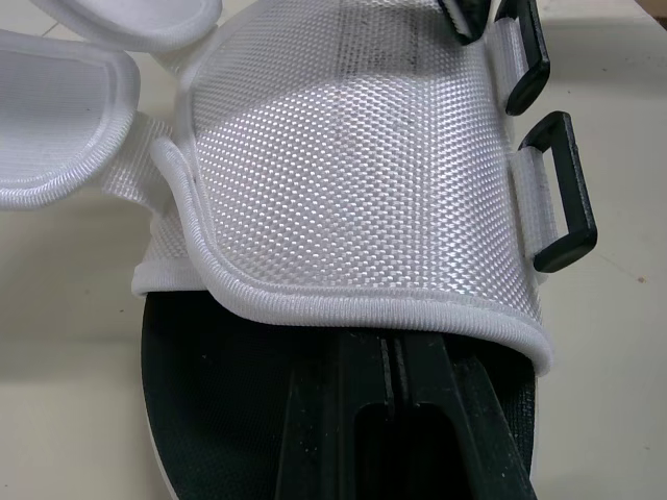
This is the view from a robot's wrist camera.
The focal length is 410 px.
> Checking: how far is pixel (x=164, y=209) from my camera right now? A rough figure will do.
Roughly 11 centimeters.
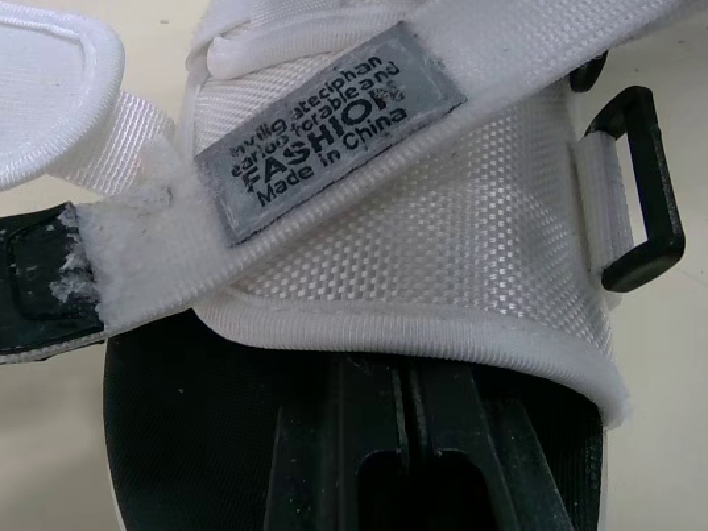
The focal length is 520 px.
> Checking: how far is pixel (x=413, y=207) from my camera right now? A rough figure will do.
Roughly 7 centimeters.
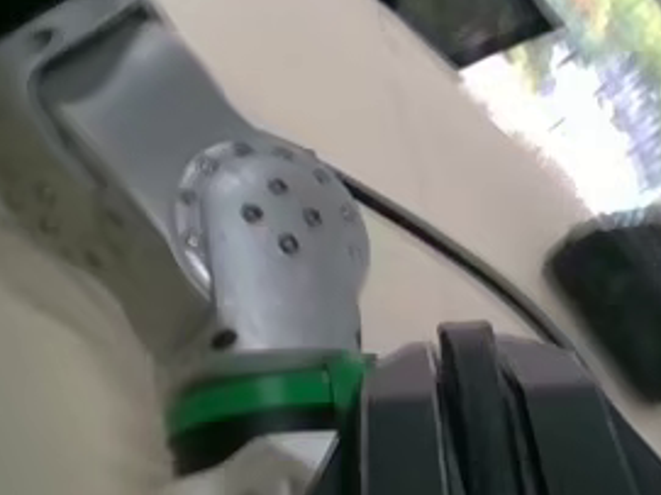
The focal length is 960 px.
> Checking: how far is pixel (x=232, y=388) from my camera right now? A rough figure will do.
Roughly 20 centimeters.
